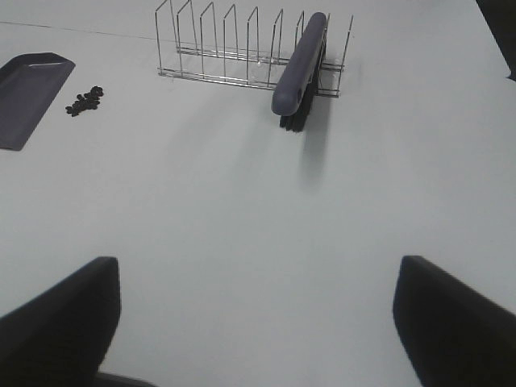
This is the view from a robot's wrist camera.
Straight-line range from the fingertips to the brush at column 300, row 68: 368 mm.
